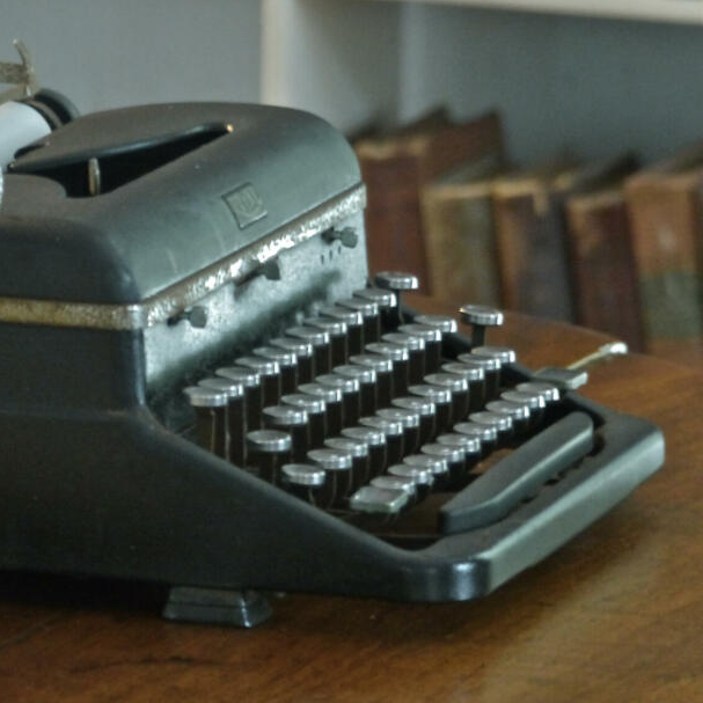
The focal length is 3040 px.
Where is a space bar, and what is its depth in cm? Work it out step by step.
Pixel: (518, 475)
Edge pixels: (440, 531), (591, 422)
Size in pixels = √((591 - 440)² + (531 - 422)²) = 186 px
Real size ≈ 6.9 cm
Depth = focal length × real size / size in pixels = 3040 × 6.9 / 186 = 112.8 cm
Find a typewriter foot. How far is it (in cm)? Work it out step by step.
Pixel: (217, 607)
Edge pixels: (167, 603), (270, 609)
Size in pixels = √((270 - 167)² + (609 - 603)²) = 103 px
Real size ≈ 3.7 cm
Depth = focal length × real size / size in pixels = 3040 × 3.7 / 103 = 109.2 cm
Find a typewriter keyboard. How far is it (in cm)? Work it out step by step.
Pixel: (392, 418)
Edge pixels: (185, 390), (591, 444)
Size in pixels = √((591 - 185)² + (444 - 390)²) = 410 px
Real size ≈ 15.5 cm
Depth = focal length × real size / size in pixels = 3040 × 15.5 / 410 = 114.9 cm
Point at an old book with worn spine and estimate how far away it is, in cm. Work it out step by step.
Pixel: (605, 255)
Edge pixels: (602, 165), (614, 335)
Size in pixels = √((614 - 602)² + (335 - 165)²) = 170 px
Real size ≈ 11.4 cm
Depth = focal length × real size / size in pixels = 3040 × 11.4 / 170 = 203.9 cm
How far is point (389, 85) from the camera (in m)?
2.233
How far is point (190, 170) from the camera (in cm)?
116.1
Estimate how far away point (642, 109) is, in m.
2.291
